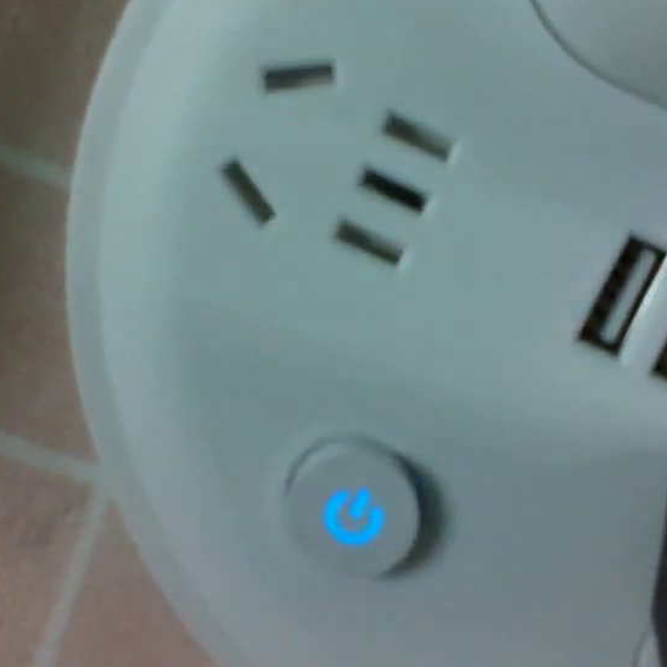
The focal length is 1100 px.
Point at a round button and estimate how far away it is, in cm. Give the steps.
Location: (352, 499)
Edges: (287, 484), (418, 528)
Span in pixels = √((418 - 287)² + (528 - 484)²) = 138 px
True span ≈ 1.5 cm
Depth = focal length · true span / span in pixels = 1100 · 1.5 / 138 = 12.0 cm
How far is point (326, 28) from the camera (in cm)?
11.7
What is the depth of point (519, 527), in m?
0.125
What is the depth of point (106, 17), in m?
0.149
